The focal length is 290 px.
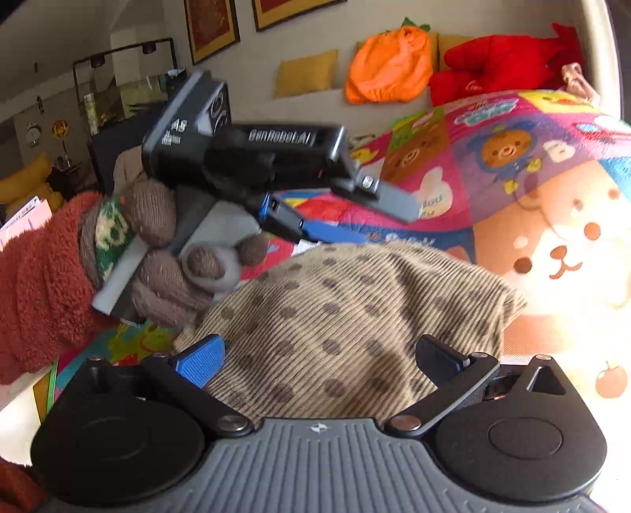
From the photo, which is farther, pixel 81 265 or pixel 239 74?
pixel 239 74

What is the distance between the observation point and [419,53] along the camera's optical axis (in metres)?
0.857

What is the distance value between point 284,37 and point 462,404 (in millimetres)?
1843

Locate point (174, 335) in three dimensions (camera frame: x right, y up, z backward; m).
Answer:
(-0.143, -0.067, -0.261)

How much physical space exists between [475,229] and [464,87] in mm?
671

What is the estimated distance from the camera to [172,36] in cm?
180.7

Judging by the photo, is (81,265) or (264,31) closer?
(81,265)

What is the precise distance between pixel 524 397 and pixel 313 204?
45.7 cm

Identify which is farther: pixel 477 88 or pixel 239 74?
pixel 239 74

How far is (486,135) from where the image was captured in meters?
0.372

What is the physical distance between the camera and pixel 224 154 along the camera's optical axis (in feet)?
0.482

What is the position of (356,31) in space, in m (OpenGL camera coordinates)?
(0.177, 1.125, -1.061)

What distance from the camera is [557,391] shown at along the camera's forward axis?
0.063 metres

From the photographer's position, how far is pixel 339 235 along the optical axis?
25.7cm

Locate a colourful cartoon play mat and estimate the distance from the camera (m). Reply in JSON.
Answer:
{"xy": [513, 166], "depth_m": 0.306}

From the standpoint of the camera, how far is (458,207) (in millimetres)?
376

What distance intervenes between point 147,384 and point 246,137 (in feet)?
0.405

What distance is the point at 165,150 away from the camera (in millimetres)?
152
